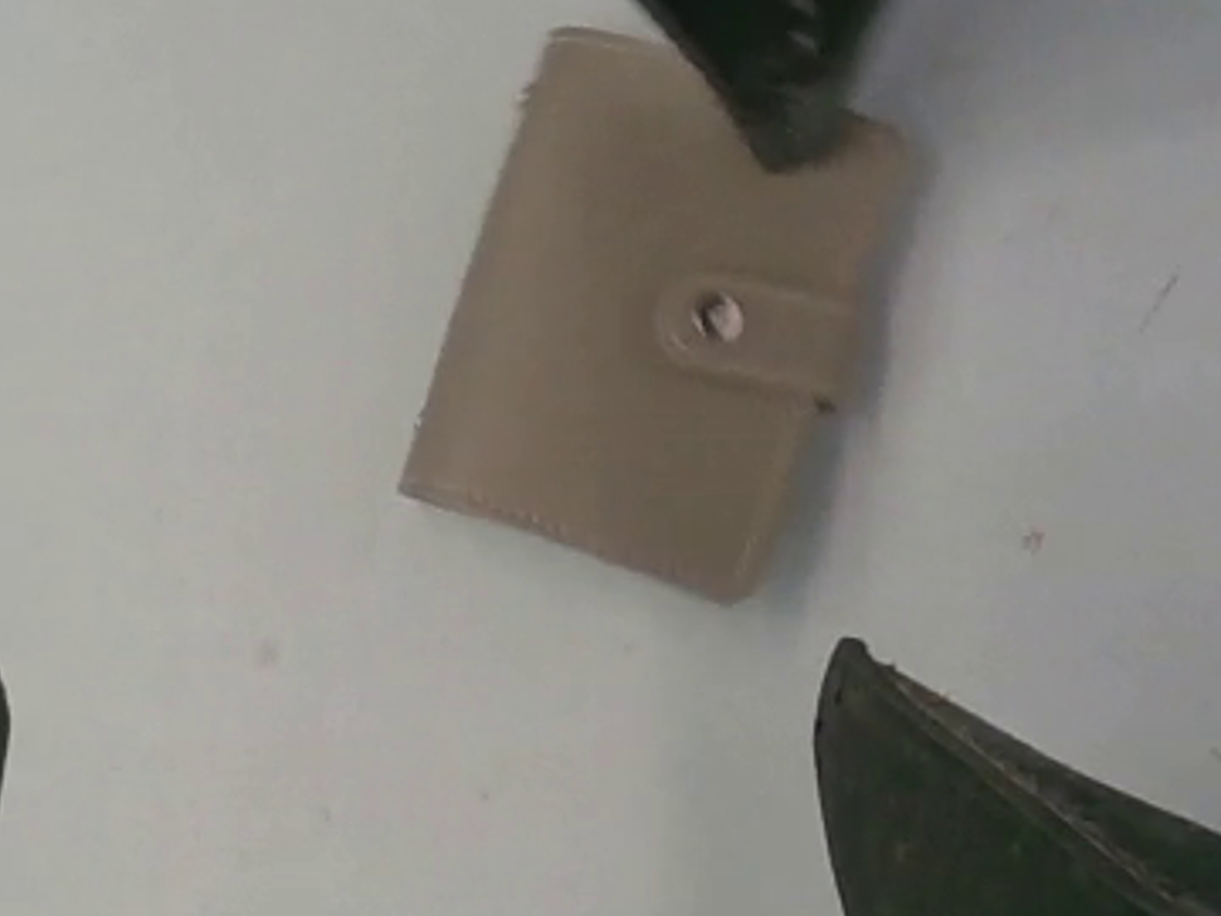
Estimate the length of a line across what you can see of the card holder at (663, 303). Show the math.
Actual span ~ 8.3 cm
Opposite edges: (477, 252), (851, 377)
Span in pixels = sqrt((851 - 477)**2 + (377 - 252)**2) = 394 px
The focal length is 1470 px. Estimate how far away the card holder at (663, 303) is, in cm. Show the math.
Distance from the camera = focal length * actual span / span in pixels = 1470 * 8.3 / 394 = 31.0 cm
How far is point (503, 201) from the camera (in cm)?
31.8
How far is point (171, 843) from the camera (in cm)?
30.9
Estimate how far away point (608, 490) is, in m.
0.31
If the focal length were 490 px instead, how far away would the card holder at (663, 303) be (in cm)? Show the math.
Distance from the camera = focal length * actual span / span in pixels = 490 * 8.3 / 394 = 10.3 cm
